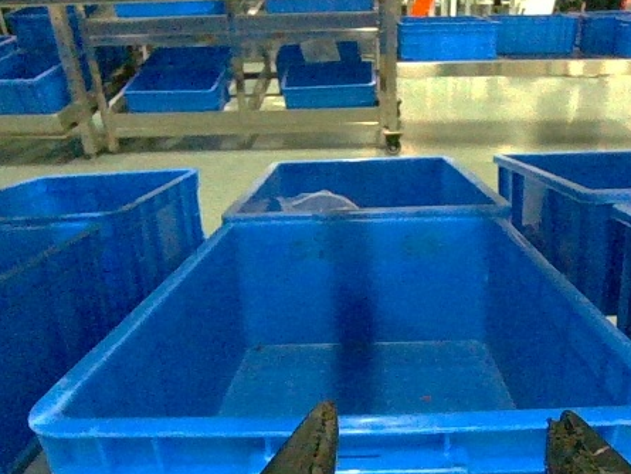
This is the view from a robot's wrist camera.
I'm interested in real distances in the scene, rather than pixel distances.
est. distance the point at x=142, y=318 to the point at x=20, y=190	84.2 cm
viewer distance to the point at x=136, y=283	83.6 cm
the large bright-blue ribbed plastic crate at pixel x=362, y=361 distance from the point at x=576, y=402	31.5 cm
